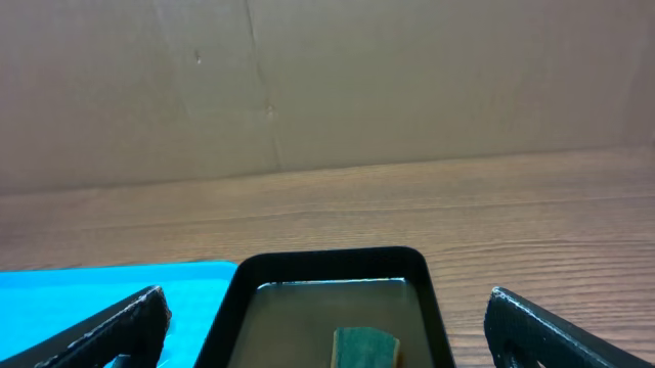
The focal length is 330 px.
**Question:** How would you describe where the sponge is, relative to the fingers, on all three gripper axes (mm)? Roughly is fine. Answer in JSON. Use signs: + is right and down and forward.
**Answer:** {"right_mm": 30, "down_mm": 144, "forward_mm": 103}

